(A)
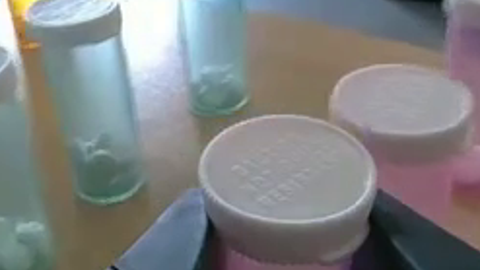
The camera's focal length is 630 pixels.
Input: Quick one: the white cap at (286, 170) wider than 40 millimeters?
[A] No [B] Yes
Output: A
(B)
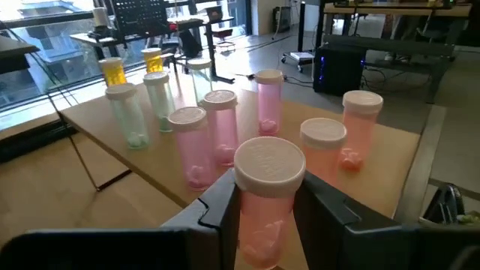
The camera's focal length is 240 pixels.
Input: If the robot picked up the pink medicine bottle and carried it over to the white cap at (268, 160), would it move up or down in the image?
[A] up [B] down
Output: B
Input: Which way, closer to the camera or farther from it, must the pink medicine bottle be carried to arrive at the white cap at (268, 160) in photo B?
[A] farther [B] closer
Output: B
